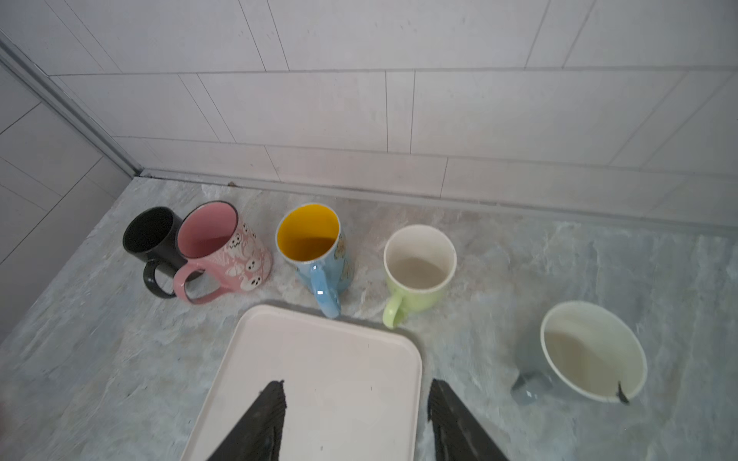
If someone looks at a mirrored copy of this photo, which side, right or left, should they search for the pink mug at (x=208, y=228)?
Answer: Right.
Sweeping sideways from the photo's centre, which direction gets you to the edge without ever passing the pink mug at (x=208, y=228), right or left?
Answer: Right.
